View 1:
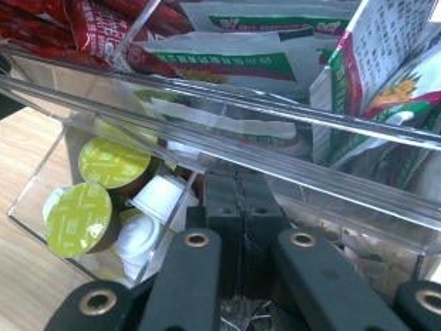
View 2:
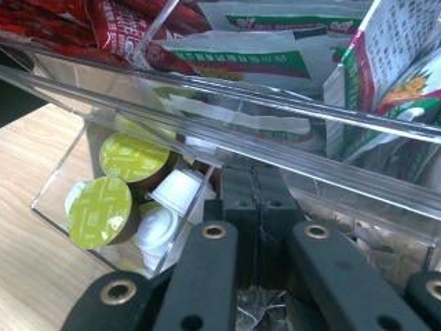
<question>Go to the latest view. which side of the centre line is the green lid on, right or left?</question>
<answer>Left.</answer>
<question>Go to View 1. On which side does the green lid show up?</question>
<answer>Left.</answer>
